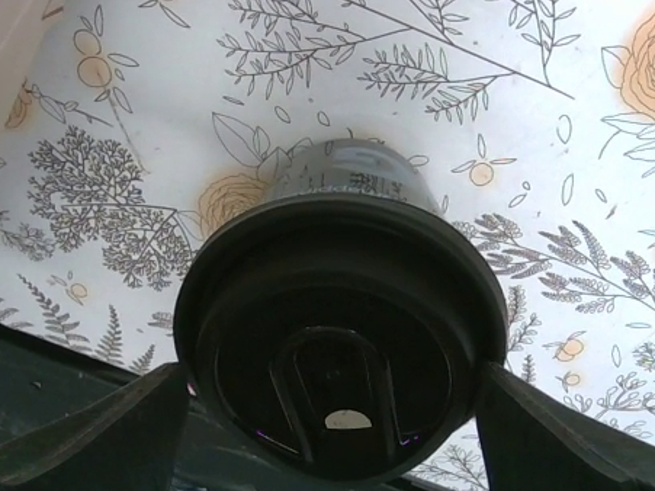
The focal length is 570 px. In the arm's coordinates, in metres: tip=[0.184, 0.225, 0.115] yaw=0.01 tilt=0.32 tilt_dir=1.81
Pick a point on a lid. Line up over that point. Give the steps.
Lid: at (339, 318)
Spot straight below the gripper: (329, 376)
Gap right in the image ≈ 0.003 m
Gap up in the image ≈ 0.021 m
Image right, in the arm's axes = (cos(yaw), sin(yaw)) = (cos(0.01), sin(0.01)) = (1.000, 0.010)
Image up, in the arm's axes = (-sin(yaw), cos(yaw)) = (-0.010, 1.000)
Move = gap right * image right + gap up * image up = 0.003 * (1.000, 0.010) + 0.021 * (-0.010, 1.000) = (0.003, 0.021) m
Goal = tip + move = (0.184, 0.225) + (0.003, 0.021) = (0.187, 0.246) m
Distance to move = sqrt(0.003^2 + 0.021^2) = 0.021 m
Lined up before the move (within 0.02 m)? 0.021 >= 0.02, so no
